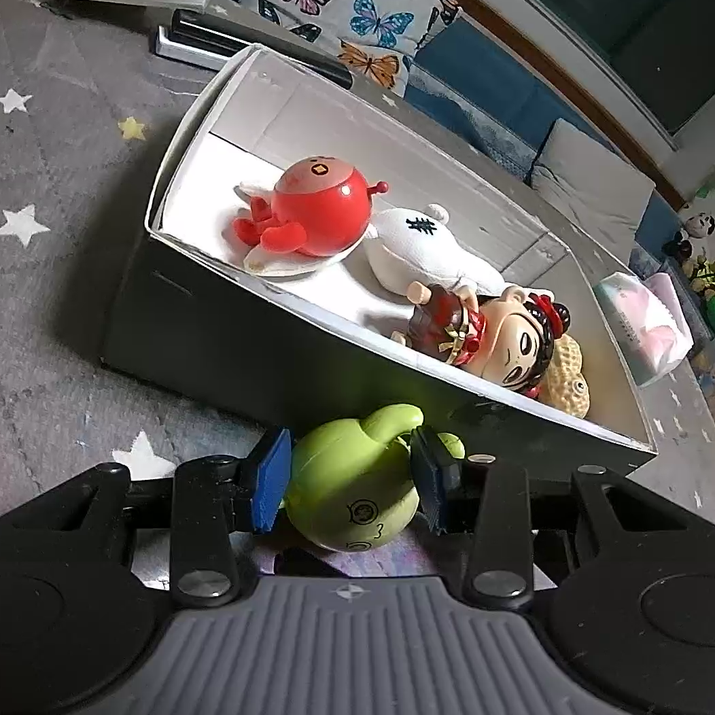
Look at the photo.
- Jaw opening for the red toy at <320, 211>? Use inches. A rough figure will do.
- Somewhere near 2 inches.
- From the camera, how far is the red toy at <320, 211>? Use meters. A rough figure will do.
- It's 0.23 meters away.
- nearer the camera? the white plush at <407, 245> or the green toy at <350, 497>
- Pretty sure it's the green toy.
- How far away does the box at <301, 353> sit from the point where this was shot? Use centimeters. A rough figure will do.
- Close to 16 centimeters.
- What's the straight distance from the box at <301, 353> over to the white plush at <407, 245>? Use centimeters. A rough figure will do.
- About 13 centimeters.
